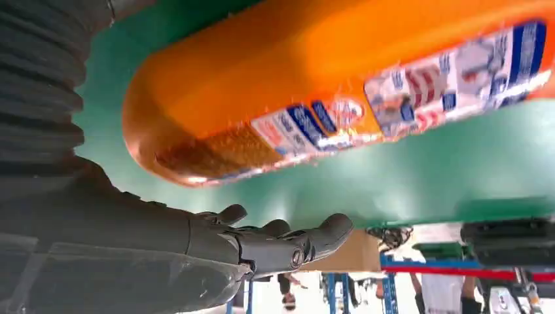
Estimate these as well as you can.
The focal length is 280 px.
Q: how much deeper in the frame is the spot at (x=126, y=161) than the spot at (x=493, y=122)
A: 9.3 cm.
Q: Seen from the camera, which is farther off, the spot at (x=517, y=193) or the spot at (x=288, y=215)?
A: The spot at (x=288, y=215).
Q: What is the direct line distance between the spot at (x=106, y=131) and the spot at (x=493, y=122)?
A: 33.4 cm.
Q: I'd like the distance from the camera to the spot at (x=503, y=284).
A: 289.4 cm.
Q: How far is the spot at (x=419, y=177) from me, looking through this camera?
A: 36.3 cm.
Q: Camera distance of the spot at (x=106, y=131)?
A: 25.5 cm.
